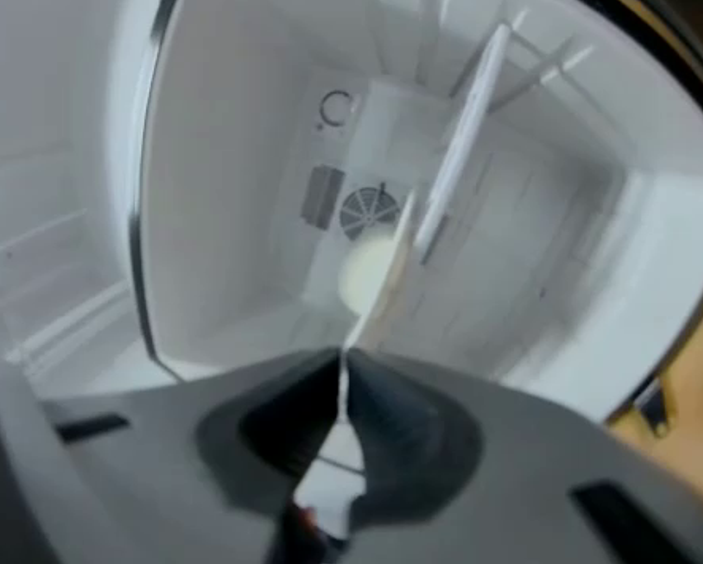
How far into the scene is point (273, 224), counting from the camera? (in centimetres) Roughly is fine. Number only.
34
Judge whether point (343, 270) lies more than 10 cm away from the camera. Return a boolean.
true
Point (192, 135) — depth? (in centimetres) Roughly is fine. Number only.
14
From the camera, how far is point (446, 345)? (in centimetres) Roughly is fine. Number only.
36
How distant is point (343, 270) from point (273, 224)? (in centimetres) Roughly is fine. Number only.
12
